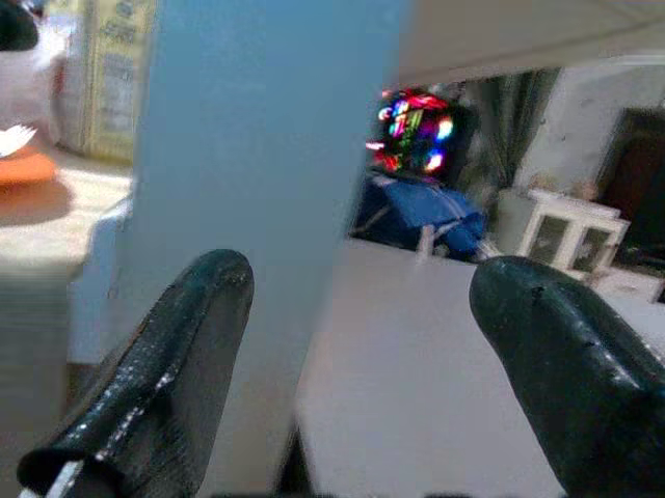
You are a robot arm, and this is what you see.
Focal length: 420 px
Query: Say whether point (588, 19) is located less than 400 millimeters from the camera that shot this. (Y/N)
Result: Y
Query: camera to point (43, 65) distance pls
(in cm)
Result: 43.0 centimeters
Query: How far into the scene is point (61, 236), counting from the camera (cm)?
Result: 22.5 centimeters
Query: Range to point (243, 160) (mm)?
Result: 179 millimeters
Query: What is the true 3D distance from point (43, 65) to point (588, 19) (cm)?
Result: 48.5 centimeters
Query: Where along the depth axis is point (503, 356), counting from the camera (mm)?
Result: 93 millimeters
